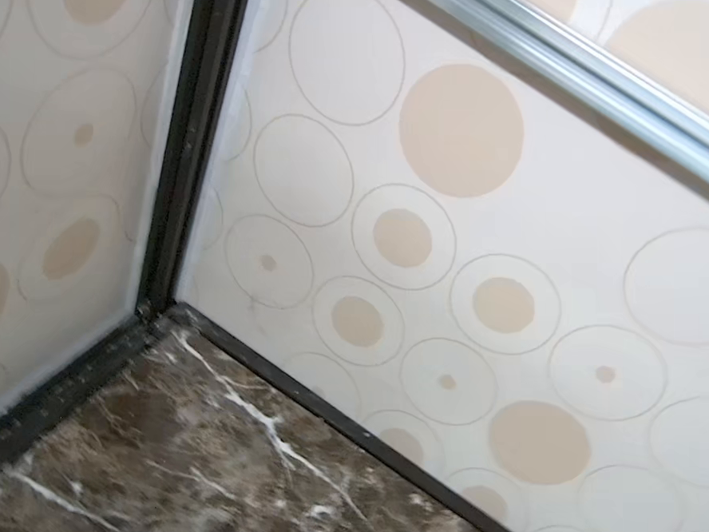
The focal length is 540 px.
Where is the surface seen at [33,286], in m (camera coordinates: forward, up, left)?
(0.472, -0.015, 0.260)

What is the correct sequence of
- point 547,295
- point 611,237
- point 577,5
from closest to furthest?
point 577,5
point 611,237
point 547,295

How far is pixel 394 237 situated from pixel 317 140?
0.108m

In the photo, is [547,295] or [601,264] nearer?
[601,264]

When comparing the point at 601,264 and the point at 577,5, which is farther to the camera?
the point at 601,264

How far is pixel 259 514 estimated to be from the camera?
0.492m

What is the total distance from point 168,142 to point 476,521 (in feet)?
1.563

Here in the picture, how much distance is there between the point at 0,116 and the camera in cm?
35.1

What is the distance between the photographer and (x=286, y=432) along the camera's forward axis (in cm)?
55.7

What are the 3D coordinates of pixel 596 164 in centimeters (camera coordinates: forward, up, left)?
(39.4, 7.3, -18.7)

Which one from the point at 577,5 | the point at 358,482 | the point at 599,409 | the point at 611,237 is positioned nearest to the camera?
the point at 577,5

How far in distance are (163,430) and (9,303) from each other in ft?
0.527

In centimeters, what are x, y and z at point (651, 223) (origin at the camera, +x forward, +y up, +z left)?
(39.5, 3.1, -23.3)

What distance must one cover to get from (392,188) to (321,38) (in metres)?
0.131

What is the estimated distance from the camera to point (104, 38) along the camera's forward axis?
0.388 m

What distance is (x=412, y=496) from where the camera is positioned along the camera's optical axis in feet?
1.831

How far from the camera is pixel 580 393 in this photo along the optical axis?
492 mm

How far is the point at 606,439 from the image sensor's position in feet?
1.650

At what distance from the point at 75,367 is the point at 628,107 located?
535 mm

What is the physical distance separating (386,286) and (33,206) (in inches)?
11.56

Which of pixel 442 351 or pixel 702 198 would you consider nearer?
pixel 702 198

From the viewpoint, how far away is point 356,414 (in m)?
0.624

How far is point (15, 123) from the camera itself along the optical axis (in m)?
0.364
